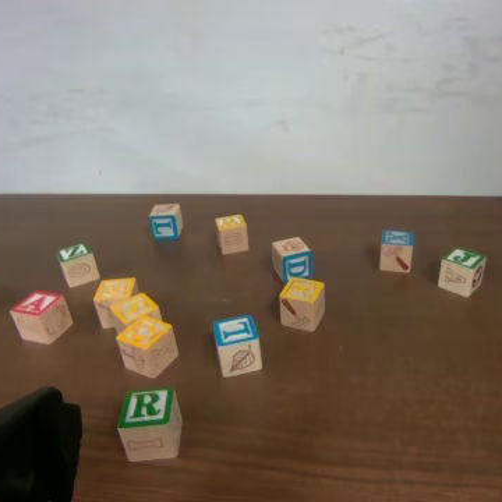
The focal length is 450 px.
Question: If you stood in front of the camera looking at it, would the block at 148,427 be on your left?
Answer: no

Question: If I put my fingers on the right side of the block at 148,427, from the camera's view, are they between the block at 148,427 and the cube at 234,329?
Answer: yes

